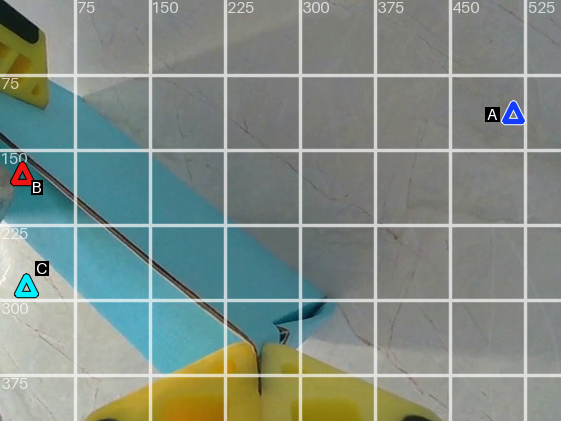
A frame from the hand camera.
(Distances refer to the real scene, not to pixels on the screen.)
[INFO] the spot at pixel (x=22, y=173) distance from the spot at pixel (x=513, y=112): 20.2 cm
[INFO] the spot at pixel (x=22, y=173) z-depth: 12.7 cm
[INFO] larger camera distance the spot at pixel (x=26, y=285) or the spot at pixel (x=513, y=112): The spot at pixel (x=26, y=285)
